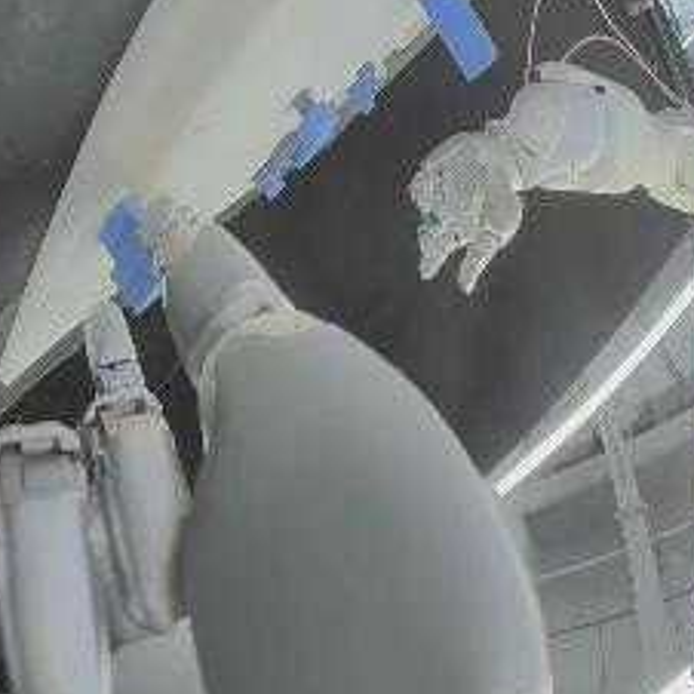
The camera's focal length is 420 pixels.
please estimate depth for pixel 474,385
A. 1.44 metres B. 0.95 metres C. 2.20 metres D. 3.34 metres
A.
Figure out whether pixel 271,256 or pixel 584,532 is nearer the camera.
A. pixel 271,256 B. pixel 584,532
A.
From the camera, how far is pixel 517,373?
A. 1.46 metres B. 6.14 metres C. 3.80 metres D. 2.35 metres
A.
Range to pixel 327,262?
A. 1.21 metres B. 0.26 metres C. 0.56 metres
A.
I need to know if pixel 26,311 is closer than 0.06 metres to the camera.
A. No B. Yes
A.
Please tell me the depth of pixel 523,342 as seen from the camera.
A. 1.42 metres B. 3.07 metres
A.
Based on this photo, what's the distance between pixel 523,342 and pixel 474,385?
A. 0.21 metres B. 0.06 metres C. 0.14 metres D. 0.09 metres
A.
